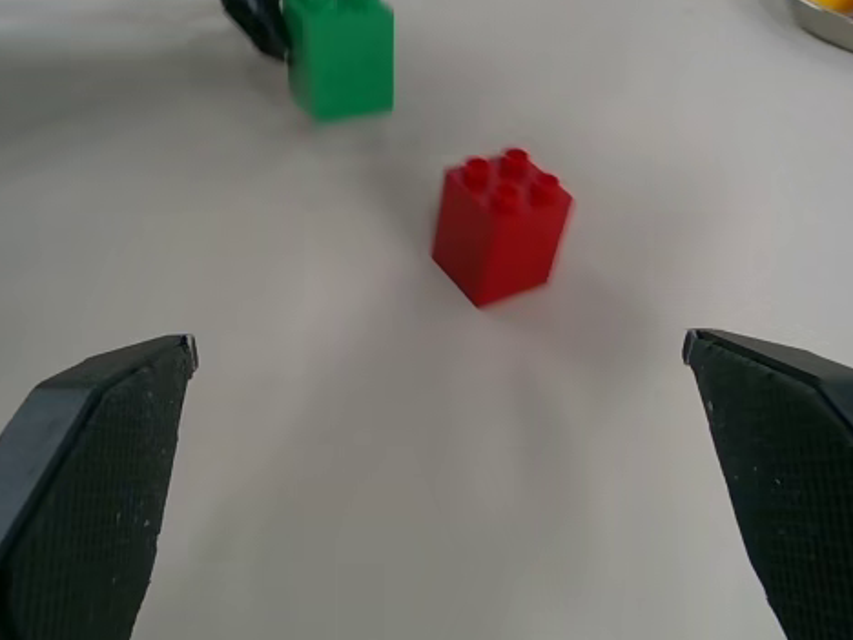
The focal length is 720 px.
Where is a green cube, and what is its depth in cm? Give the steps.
Pixel: (341, 28)
Opposite edges: (291, 51), (393, 43)
Size in pixels = √((393 - 291)² + (51 - 43)²) = 102 px
Physical size ≈ 4.2 cm
Distance from the camera = focal length · physical size / size in pixels = 720 · 4.2 / 102 = 29.6 cm
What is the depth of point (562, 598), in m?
0.167
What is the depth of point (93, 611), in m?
0.068
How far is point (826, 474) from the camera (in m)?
0.070
